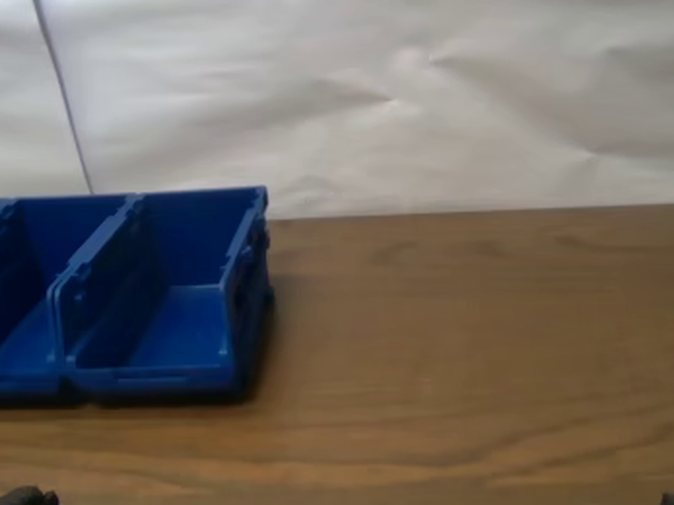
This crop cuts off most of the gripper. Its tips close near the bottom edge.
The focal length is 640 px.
The approach depth from the fingertips to the blue three-compartment tray at column 88, row 294 is about 9.8 inches.
Relative to the jaws, the side-to-side position of the blue three-compartment tray at column 88, row 294 is 6.5 inches to the left.
